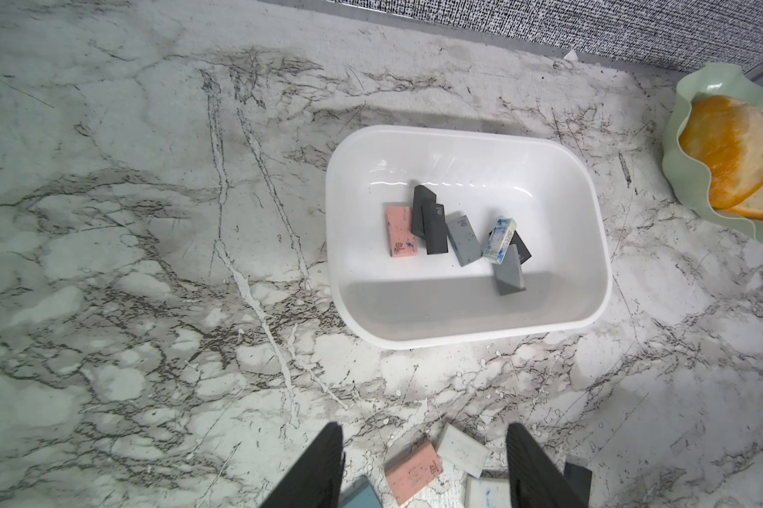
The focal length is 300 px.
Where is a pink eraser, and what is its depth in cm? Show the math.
Position in the image: (408, 478)
Endpoints: (404, 461), (424, 486)
Size in the image = √((424 - 404)² + (486 - 461)²) = 32 px
Actual size ≈ 2.5 cm
Distance from the camera = focal length × actual size / size in the image = 300 × 2.5 / 32 = 23.4 cm
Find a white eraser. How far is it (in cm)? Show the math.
Position in the image: (458, 449)
Endpoints: (440, 437), (484, 463)
Size in the image = √((484 - 440)² + (463 - 437)²) = 51 px
Actual size ≈ 4.5 cm
Distance from the camera = focal length × actual size / size in the image = 300 × 4.5 / 51 = 26.5 cm
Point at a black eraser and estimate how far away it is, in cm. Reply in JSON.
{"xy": [423, 193], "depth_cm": 27.6}
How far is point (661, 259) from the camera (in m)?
0.365
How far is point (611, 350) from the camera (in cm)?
32.2
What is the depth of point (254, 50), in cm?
27.7
